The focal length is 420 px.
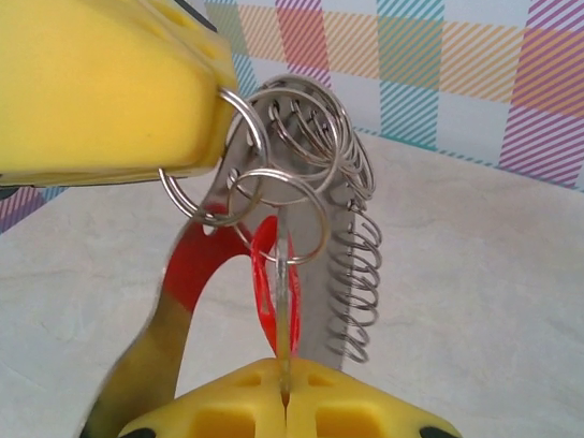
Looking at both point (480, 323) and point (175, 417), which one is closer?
point (175, 417)

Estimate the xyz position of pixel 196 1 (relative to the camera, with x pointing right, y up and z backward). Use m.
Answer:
(-0.169, 0.385, -0.742)

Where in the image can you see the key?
[265,276]

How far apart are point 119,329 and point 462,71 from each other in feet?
1.634

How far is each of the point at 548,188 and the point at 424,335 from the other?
0.817ft

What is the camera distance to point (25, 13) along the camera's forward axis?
0.183ft

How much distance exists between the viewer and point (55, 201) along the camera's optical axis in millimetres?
669

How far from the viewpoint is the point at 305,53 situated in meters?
0.653

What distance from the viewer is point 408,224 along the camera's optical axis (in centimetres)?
49.8

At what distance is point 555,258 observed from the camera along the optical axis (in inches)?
16.92

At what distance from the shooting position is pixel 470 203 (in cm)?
50.4

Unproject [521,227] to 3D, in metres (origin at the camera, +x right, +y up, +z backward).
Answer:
(0.250, -0.009, -0.466)

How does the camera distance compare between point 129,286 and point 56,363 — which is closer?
point 56,363

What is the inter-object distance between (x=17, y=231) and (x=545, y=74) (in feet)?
2.404

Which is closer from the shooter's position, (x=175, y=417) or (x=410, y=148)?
(x=175, y=417)

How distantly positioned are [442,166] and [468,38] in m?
0.156

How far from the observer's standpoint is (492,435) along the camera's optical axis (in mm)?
327

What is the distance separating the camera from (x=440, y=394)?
355 mm
